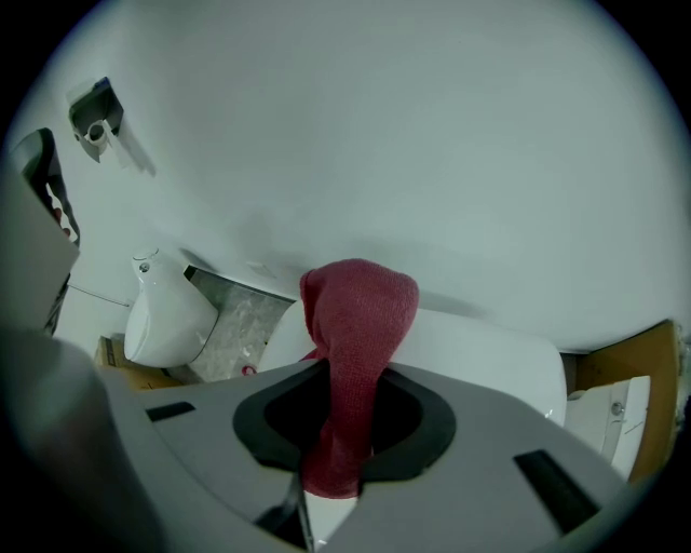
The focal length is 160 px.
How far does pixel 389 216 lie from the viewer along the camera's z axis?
0.21 metres

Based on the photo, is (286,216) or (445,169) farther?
(286,216)

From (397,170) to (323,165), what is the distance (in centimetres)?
9.0

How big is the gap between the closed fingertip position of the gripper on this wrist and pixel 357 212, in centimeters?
19.1

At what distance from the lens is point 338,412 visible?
0.253 ft

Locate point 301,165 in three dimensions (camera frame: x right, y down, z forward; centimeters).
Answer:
(-6.1, -14.5, 18.2)

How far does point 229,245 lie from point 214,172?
32.3cm

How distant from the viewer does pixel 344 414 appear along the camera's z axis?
7.5cm

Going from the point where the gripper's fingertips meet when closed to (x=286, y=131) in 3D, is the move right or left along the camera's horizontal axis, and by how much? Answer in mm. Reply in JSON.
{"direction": "left", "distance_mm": 65}

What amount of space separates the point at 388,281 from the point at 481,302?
0.35 metres

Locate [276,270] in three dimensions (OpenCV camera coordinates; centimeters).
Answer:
(-24.3, -2.4, 52.5)

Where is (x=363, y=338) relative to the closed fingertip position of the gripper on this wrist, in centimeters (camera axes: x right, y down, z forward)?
(1.4, -2.2, -2.6)

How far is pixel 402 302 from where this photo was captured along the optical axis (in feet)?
0.30

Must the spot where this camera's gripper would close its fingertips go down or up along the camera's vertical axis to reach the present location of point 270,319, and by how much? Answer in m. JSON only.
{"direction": "down", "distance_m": 0.185}

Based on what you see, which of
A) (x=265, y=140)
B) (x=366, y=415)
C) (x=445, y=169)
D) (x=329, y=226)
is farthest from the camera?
(x=329, y=226)

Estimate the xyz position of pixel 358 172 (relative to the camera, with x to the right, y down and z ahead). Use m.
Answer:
(0.012, -0.124, 0.172)

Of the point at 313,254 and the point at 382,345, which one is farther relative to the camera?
the point at 313,254

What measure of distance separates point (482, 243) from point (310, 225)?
0.910 feet

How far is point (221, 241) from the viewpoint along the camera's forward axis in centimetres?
47.3

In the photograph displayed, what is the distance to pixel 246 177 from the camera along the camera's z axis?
21.8 centimetres

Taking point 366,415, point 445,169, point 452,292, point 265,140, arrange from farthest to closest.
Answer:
point 452,292, point 265,140, point 445,169, point 366,415

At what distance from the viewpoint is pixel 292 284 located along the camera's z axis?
597mm

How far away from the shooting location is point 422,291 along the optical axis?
0.35 m

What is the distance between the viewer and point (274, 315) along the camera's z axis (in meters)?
0.87

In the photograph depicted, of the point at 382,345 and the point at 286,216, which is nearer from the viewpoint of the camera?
the point at 382,345

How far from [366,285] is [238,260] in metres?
0.68

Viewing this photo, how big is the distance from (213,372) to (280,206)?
3.793ft
